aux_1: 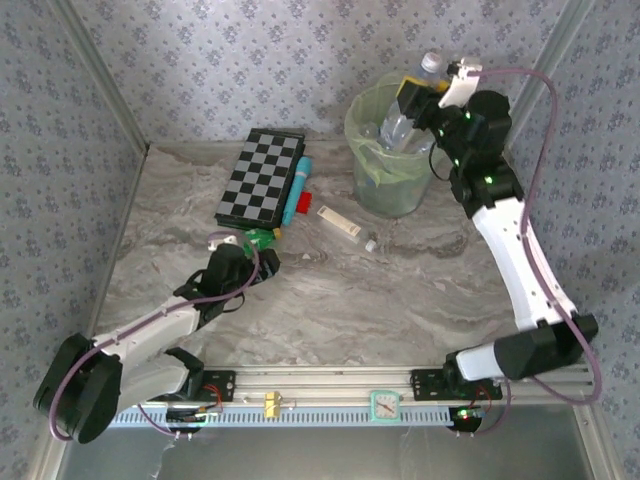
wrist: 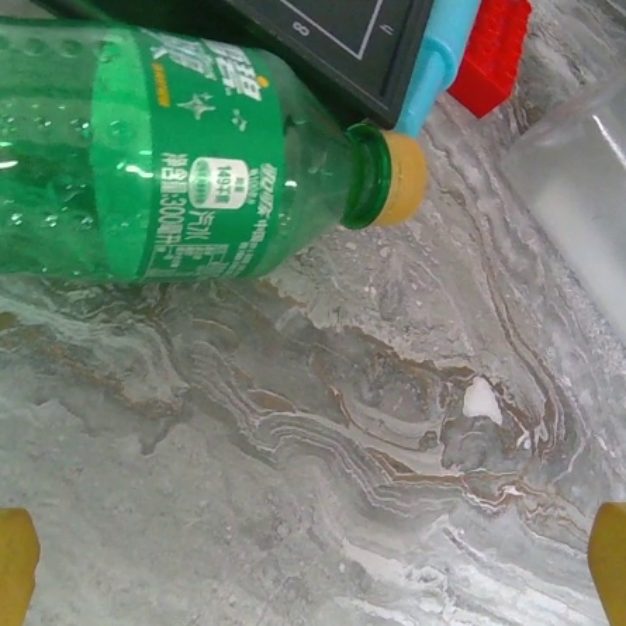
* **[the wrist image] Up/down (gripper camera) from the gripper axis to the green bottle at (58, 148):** Up
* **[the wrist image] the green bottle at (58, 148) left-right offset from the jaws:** Left 4.8 centimeters
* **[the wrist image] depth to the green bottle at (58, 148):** 10.5 centimeters
